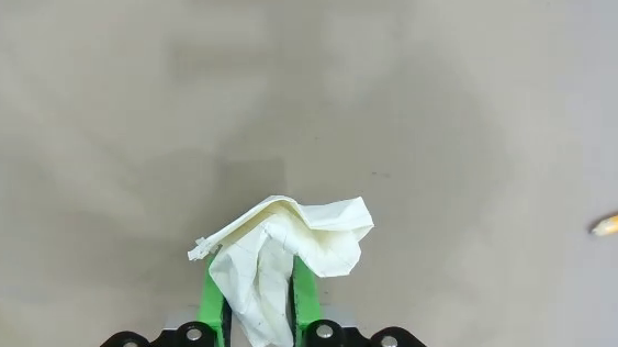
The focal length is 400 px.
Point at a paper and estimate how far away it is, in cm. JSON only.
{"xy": [258, 245], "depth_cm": 12.4}
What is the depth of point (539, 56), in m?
0.126
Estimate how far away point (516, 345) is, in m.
0.166
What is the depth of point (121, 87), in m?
0.136
